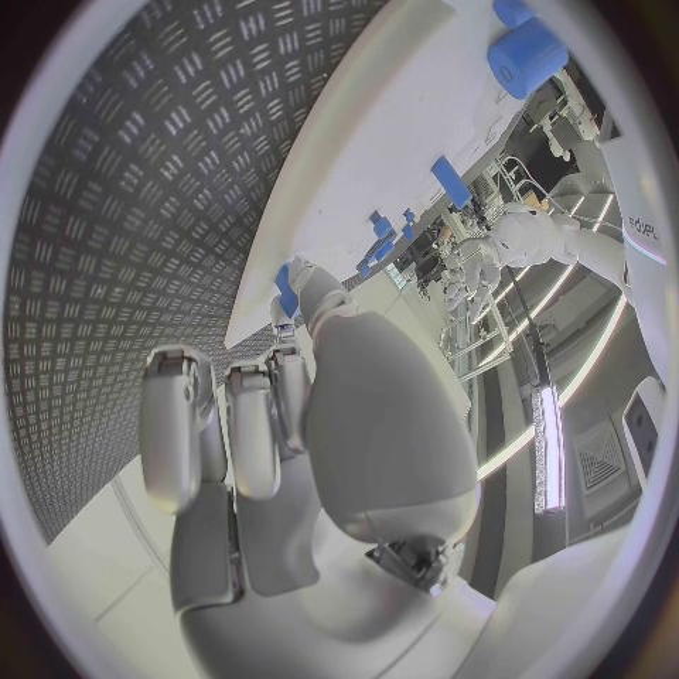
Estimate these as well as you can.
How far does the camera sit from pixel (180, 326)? Around 9.5 centimeters.
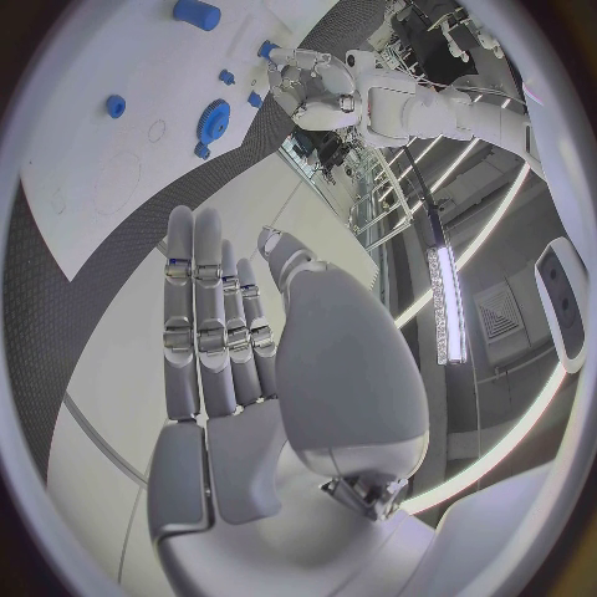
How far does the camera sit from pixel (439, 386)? Around 156.5 centimeters.
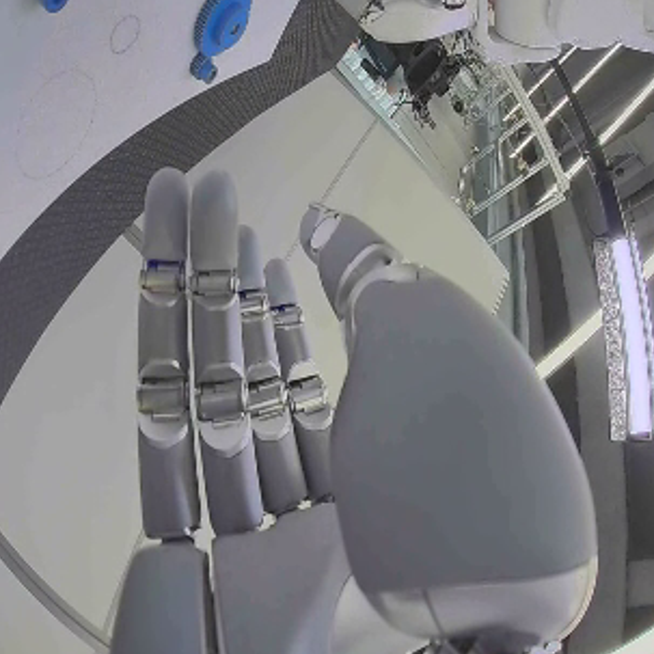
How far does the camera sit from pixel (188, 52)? Around 20.7 centimeters.
